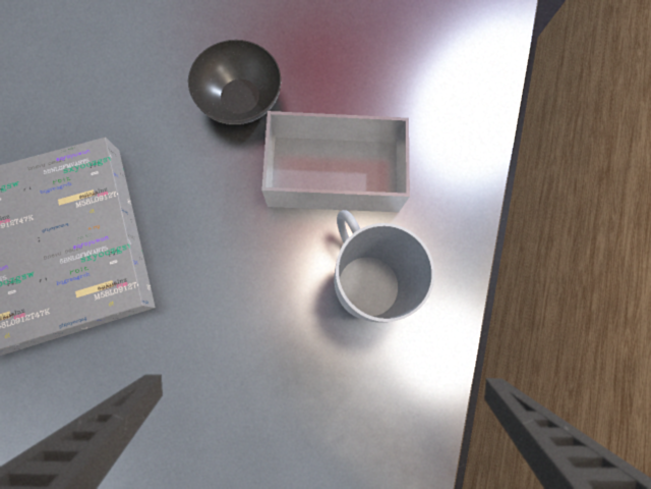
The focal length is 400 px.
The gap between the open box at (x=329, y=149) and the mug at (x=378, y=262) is 2.7 centimetres.
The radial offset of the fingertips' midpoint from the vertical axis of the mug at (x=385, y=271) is 10.0 centimetres.
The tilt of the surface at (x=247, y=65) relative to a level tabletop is 38°.
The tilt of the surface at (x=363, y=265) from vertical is 90°.
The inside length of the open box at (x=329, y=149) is 16.8 centimetres.
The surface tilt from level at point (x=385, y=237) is 88°.
